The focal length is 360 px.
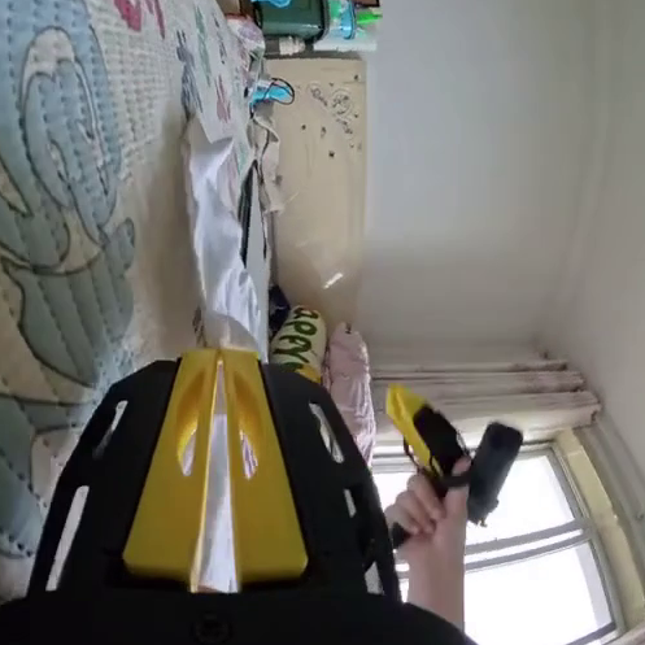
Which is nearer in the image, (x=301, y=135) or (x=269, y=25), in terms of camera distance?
(x=269, y=25)

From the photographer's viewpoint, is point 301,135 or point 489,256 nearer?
point 301,135

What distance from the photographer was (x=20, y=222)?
99 mm

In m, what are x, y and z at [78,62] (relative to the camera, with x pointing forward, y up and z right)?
(0.129, 0.136, -0.111)

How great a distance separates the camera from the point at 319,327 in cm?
303.5

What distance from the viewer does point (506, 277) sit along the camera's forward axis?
3.411 m

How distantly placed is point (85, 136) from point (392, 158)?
116.18 inches

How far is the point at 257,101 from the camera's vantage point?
1.974 m

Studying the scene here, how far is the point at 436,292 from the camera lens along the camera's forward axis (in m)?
3.422

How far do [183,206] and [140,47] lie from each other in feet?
0.503

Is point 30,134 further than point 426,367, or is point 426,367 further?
point 426,367

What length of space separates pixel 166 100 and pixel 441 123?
294.4 cm

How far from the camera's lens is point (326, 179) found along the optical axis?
2778mm

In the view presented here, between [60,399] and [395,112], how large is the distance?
3026 mm

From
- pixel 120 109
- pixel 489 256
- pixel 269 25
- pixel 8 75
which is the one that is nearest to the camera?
pixel 8 75

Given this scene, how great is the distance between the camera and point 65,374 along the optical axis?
0.128 m

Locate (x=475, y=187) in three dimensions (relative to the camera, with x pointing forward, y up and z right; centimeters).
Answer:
(293.6, 111.7, 133.7)

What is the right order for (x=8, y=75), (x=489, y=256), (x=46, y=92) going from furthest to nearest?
(x=489, y=256), (x=46, y=92), (x=8, y=75)

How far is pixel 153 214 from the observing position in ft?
0.819

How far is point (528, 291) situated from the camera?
11.560 ft

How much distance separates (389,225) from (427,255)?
45.3 centimetres

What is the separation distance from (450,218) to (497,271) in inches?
29.53

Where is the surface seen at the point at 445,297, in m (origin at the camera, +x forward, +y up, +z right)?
(3.457, 0.236, 1.178)
